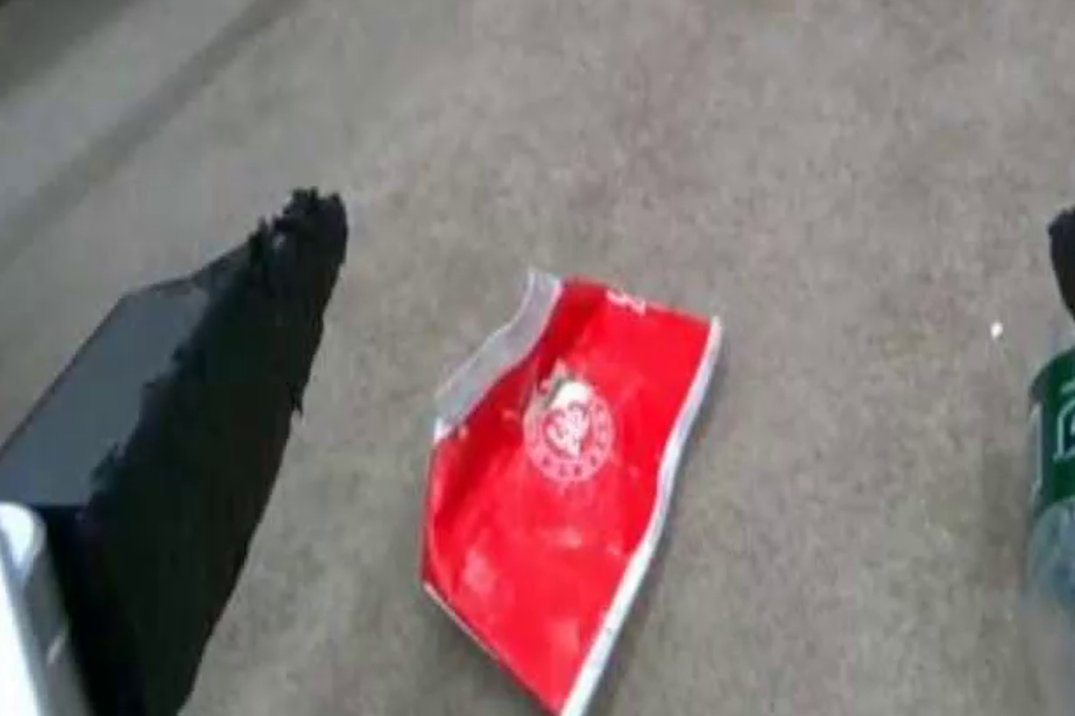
Work out how far the red-and-white packet at (568, 418) is from the camera's viewpoint. (in centimeters)
37.1 centimetres

Do you know how wide the red-and-white packet at (568, 418) is? (in centimeters)
9.5 centimetres

